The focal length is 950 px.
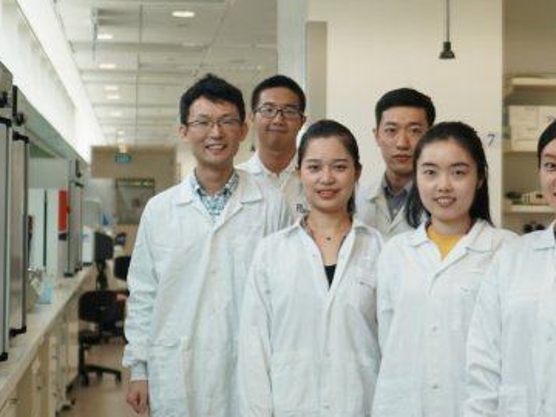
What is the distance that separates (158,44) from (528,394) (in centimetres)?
794

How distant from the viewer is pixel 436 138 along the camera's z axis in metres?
2.29

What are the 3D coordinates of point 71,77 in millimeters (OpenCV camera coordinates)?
(-2582, -1635, 11980)

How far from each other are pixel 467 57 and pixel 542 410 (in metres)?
4.25

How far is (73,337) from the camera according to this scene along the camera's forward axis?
7.25m

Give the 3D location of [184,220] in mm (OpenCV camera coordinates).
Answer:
(-268, 33, 2739)

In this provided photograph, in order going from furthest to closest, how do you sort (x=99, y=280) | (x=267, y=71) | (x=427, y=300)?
1. (x=267, y=71)
2. (x=99, y=280)
3. (x=427, y=300)

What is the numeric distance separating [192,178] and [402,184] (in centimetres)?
64

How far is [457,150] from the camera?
2253 mm

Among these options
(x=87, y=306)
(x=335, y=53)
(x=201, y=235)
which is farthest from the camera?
(x=87, y=306)

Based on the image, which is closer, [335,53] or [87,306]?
[335,53]

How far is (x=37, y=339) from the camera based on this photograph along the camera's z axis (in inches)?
143

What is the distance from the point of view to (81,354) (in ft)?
25.7

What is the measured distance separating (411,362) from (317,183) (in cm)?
52

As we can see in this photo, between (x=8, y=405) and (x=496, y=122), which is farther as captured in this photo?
(x=496, y=122)

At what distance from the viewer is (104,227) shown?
10.8 m

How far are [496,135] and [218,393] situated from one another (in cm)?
383

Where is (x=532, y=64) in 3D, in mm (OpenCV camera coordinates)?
(1749, -994, 6550)

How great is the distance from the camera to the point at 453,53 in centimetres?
555

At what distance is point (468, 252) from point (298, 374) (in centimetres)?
51

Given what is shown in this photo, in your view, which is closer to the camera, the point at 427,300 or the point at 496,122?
the point at 427,300

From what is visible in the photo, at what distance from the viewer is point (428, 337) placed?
218cm

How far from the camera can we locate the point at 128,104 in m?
14.9
